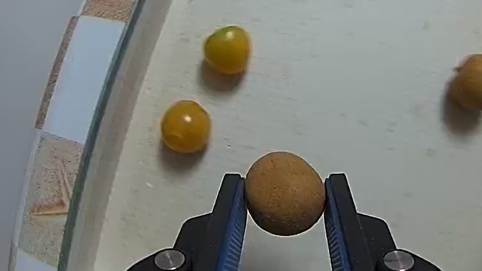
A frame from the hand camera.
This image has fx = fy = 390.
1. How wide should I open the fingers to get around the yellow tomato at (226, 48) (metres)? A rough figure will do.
0.02 m
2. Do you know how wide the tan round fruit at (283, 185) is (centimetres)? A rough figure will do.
2 cm
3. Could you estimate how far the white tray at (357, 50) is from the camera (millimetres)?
193 mm
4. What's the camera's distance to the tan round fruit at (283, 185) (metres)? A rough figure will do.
0.11 m
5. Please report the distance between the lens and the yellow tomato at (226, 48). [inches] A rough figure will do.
7 in
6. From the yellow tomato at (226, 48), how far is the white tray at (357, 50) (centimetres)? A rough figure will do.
7 cm
